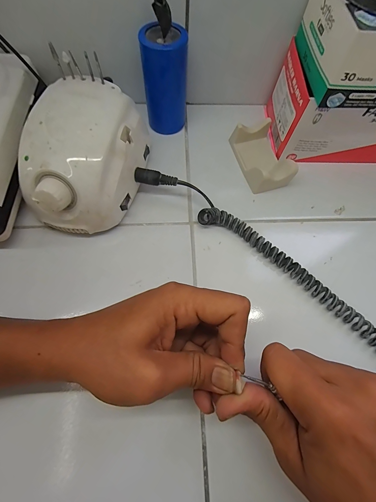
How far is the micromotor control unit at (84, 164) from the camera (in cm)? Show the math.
Edges: (85, 77), (85, 234)
Actual size ≈ 16.4 cm
Apparent size = 234 - 77 = 157 px
Focal length ≈ 250 px
Depth = focal length · actual size / apparent size = 250 · 16.4 / 157 = 26.1 cm
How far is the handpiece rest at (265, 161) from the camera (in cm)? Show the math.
Edges: (240, 124), (273, 190)
Actual size ≈ 8.8 cm
Apparent size = √((273 - 240)² + (190 - 124)²) = 74 px
Depth = focal length · actual size / apparent size = 250 · 8.8 / 74 = 29.7 cm
